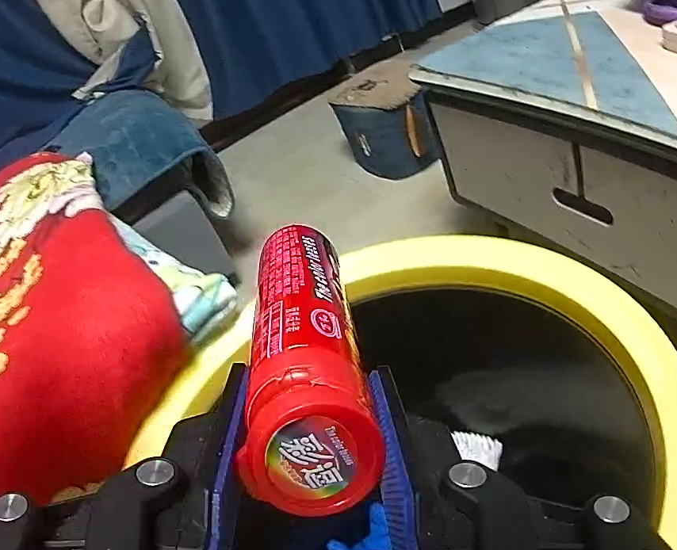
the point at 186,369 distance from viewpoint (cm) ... 26.4
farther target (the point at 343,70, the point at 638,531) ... point at 343,70
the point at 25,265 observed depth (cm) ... 31.2
